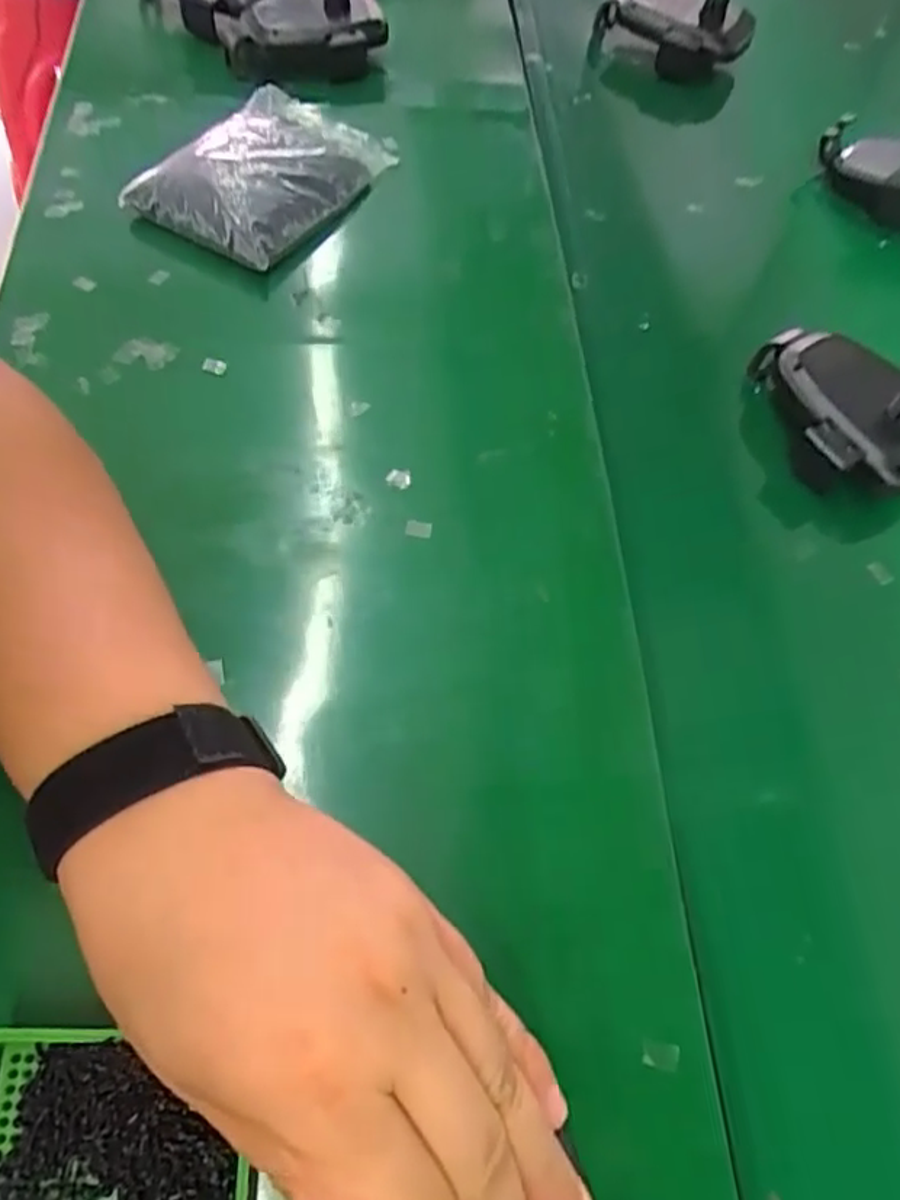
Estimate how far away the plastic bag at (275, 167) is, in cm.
51.3
